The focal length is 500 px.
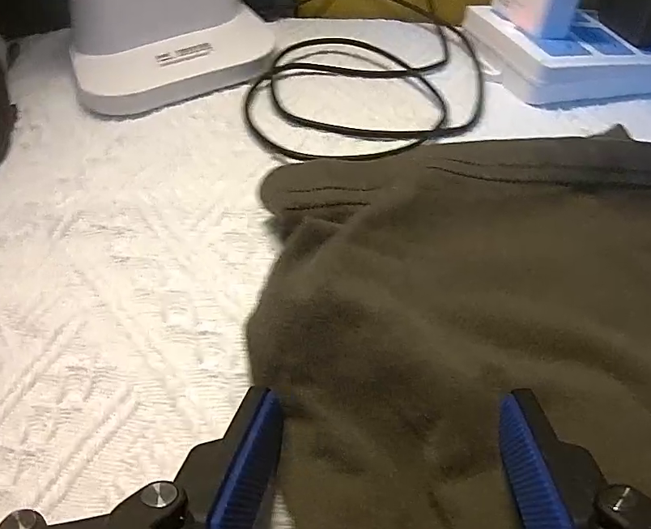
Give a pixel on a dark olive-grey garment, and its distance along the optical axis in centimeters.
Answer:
[621, 321], 13.7 centimeters

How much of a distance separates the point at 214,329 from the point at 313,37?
0.609 ft

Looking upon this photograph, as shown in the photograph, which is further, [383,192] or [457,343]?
[383,192]

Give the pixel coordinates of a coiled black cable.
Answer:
(345, 95)

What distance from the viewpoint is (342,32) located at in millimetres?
265

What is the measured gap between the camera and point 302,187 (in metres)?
0.165

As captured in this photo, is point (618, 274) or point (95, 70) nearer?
point (618, 274)

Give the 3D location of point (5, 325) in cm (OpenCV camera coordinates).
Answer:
(-10.7, 1.9, 14.0)

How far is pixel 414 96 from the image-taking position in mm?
226

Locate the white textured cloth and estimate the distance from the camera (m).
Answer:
[31,306], 0.145 m

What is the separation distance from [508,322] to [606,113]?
0.174m

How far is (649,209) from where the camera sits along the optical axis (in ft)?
0.560

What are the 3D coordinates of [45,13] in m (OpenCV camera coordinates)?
(-0.179, -0.154, 0.247)

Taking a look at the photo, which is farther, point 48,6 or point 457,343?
point 48,6

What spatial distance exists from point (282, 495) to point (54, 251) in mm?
115

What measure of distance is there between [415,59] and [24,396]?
0.238m

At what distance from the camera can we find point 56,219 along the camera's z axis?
16.8cm

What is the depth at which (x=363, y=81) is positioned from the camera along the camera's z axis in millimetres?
233

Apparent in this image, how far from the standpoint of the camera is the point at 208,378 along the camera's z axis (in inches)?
5.33

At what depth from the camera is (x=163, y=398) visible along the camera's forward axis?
0.429 feet
